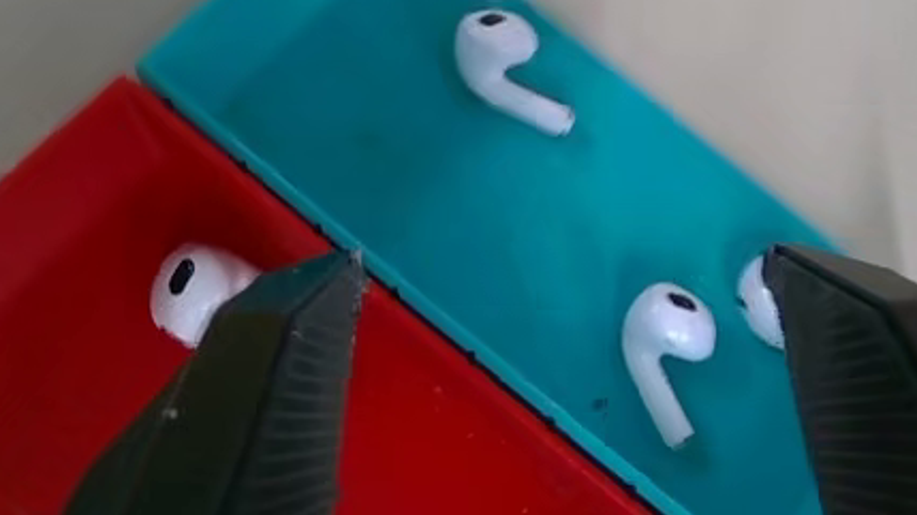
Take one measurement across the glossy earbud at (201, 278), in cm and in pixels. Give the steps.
True size ≈ 1.7 cm
Edge pixels: (159, 326), (225, 253)
Size in pixels = √((225 − 159)² + (326 − 253)²) = 98 px
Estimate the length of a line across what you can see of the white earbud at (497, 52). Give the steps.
True size ≈ 2.9 cm
Edge pixels: (477, 10), (534, 128)
Size in pixels = √((534 − 477)² + (128 − 10)²) = 131 px
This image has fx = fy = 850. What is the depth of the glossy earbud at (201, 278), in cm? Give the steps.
Depth = focal length × true size / size in pixels = 850 × 1.7 / 98 = 14.7 cm
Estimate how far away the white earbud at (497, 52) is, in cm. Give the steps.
Depth = focal length × true size / size in pixels = 850 × 2.9 / 131 = 18.8 cm
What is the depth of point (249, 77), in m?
0.17
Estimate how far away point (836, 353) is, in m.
0.08
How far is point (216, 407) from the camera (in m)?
0.07
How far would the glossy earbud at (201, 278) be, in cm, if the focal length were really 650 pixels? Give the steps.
Depth = focal length × true size / size in pixels = 650 × 1.7 / 98 = 11.3 cm
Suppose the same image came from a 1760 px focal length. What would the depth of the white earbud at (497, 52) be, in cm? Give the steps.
Depth = focal length × true size / size in pixels = 1760 × 2.9 / 131 = 39.0 cm
